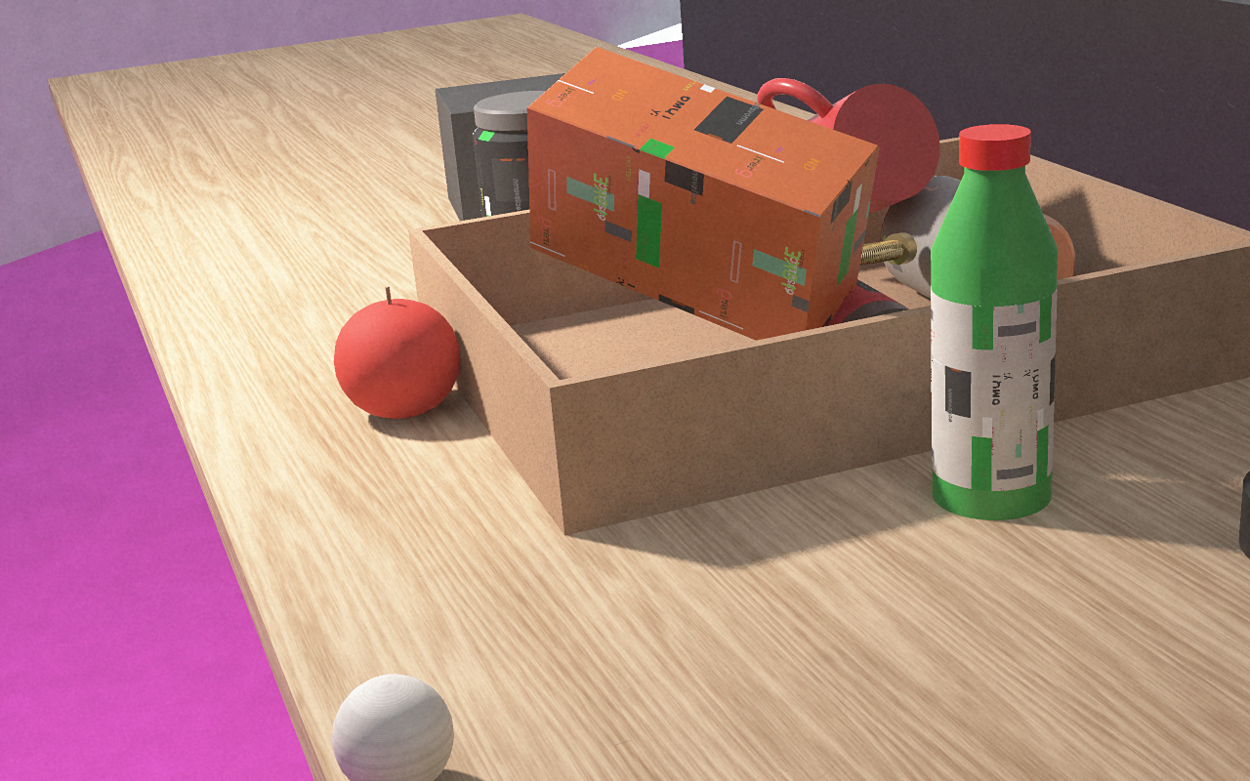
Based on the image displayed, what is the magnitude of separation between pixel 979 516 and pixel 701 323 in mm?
307

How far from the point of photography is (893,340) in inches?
30.10

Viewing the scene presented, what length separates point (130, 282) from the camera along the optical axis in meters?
1.182

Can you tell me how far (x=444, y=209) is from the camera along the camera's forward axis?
130.5 cm

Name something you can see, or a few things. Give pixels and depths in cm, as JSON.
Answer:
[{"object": "bottle", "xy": [993, 335], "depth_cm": 68.6}, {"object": "box", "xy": [697, 196], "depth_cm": 78.1}]

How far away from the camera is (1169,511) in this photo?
715 mm

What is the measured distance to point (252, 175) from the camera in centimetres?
147.4

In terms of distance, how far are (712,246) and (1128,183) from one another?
2.790 feet

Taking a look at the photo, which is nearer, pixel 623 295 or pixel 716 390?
pixel 716 390

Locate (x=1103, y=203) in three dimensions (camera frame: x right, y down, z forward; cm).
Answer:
(28.9, -11.3, 95.0)

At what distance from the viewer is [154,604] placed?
201.4 centimetres

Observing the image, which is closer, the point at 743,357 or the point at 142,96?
the point at 743,357

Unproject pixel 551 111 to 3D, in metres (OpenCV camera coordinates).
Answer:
(-0.038, -0.142, 0.803)

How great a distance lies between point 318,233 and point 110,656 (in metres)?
0.864

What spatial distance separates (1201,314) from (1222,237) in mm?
57

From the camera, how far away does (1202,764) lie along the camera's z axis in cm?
54.1

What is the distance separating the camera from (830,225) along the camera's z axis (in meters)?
0.766
